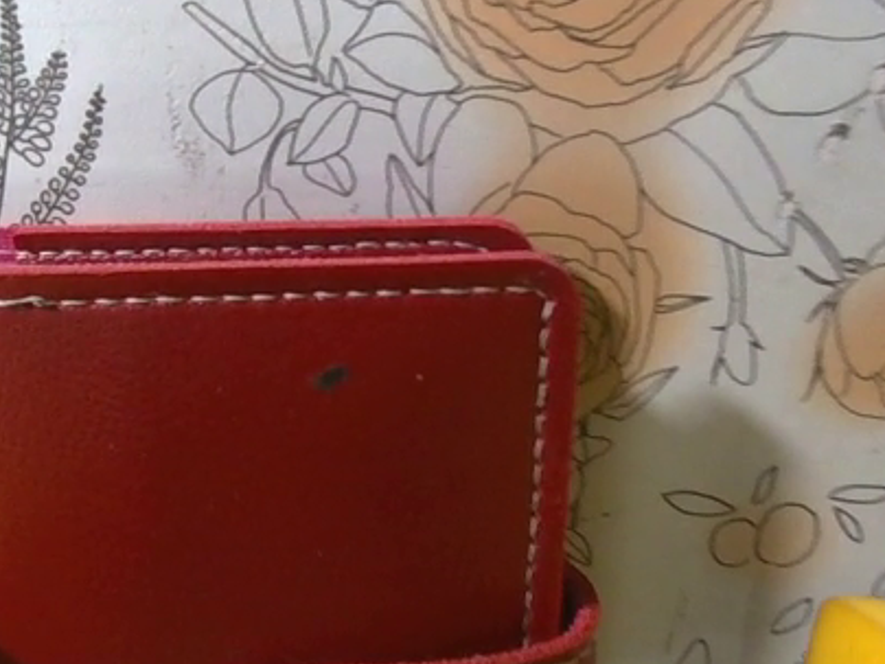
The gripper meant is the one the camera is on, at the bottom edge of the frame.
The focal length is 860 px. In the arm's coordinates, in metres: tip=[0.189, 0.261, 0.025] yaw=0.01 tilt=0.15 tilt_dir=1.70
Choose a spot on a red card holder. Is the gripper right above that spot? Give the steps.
Red card holder: pixel (211, 518)
Where the gripper would land: (383, 645)
Error right in the picture ≈ -0.017 m
Error up in the picture ≈ 0.018 m
Picture right, in the arm's axes = (cos(yaw), sin(yaw)) = (cos(0.01), sin(0.01)) = (1.000, 0.010)
Picture up, in the arm's axes = (-sin(yaw), cos(yaw)) = (-0.010, 1.000)
Move = error right × picture right + error up × picture up = -0.017 × (1.000, 0.010) + 0.018 × (-0.010, 1.000) = (-0.017, 0.018) m
Goal = tip + move = (0.189, 0.261) + (-0.017, 0.018) = (0.172, 0.279) m
Length of the move = √((-0.017)² + 0.018²) = 0.025 m
Lined up (within 0.02 m)? 0.025 ≥ 0.02, so no
